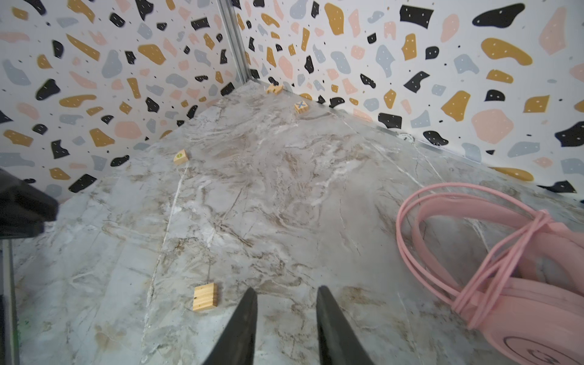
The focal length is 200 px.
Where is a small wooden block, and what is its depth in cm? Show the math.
Location: (205, 292)
Edges: (193, 297), (217, 297)
Span in pixels = 217 - 193 = 24 px
Physical span ~ 3.5 cm
Distance from the camera = focal length * physical span / span in pixels = 200 * 3.5 / 24 = 29.2 cm
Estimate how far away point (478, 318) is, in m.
0.21
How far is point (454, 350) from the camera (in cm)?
23.9
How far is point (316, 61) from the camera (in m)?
0.53
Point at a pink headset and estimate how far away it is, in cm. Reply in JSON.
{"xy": [528, 314], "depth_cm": 18.5}
